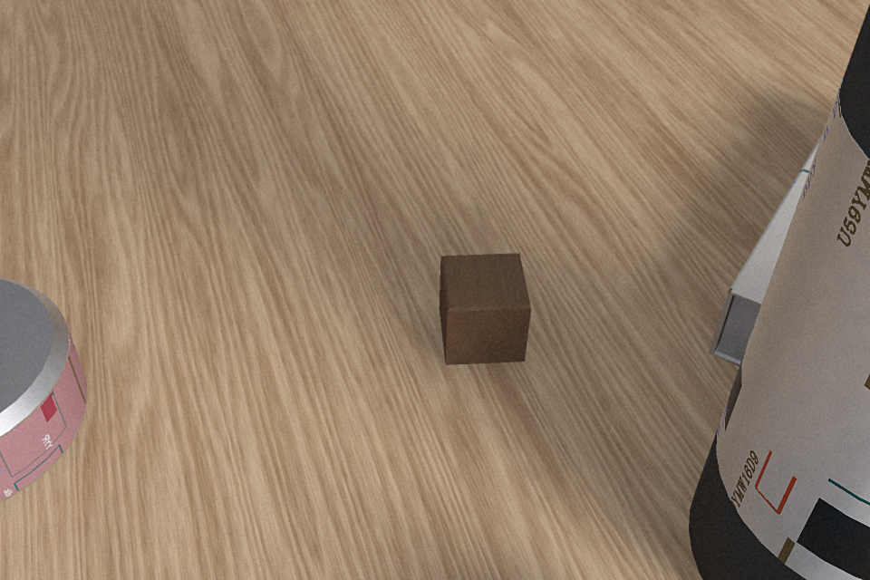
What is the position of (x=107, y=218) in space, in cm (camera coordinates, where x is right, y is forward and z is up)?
(-14.2, 40.9, 3.1)

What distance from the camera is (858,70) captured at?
0.614ft

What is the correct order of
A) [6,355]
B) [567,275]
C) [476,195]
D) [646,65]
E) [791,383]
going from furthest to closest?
1. [646,65]
2. [476,195]
3. [567,275]
4. [6,355]
5. [791,383]

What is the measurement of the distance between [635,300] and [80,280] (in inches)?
8.79

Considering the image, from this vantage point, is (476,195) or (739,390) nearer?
(739,390)

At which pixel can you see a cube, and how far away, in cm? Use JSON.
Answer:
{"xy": [484, 308], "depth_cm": 33.1}

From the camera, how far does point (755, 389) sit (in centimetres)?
24.1

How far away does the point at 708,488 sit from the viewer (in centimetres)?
28.1

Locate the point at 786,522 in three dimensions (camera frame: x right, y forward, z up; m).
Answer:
(0.089, 0.241, -0.059)

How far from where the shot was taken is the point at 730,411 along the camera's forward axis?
0.859ft

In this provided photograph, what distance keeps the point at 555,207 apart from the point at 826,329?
0.221 meters

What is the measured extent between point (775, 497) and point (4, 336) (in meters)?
0.241

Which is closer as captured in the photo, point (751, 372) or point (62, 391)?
point (751, 372)

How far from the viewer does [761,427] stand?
239 millimetres

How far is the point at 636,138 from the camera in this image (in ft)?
1.514

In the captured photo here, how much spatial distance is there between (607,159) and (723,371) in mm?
136

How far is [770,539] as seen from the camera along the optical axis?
249 mm

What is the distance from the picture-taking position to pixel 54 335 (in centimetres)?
31.0
